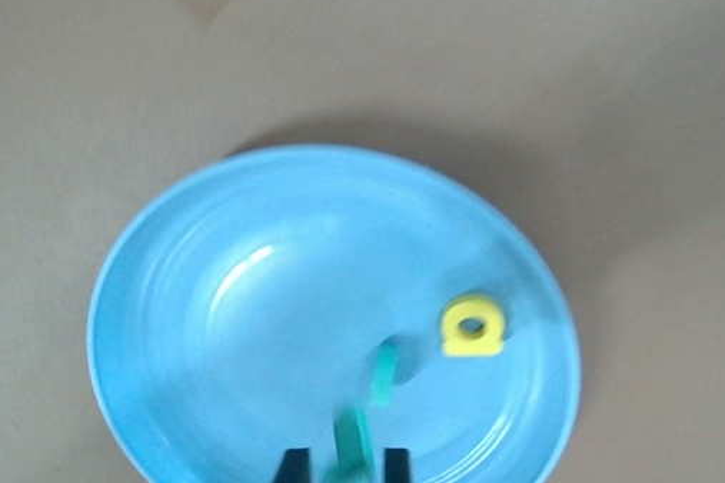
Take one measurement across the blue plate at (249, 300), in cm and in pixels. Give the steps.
Real span ≈ 19.2 cm
Opposite edges: (103, 267), (566, 437)
Span in the image = √((566 - 103)² + (437 - 267)²) = 493 px
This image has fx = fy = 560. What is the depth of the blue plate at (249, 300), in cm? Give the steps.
Depth = focal length × real span / span in the image = 560 × 19.2 / 493 = 21.8 cm
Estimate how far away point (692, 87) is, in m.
0.190
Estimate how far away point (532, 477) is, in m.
0.234
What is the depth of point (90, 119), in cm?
21.2
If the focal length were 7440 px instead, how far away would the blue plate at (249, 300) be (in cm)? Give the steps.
Depth = focal length × real span / span in the image = 7440 × 19.2 / 493 = 289.8 cm
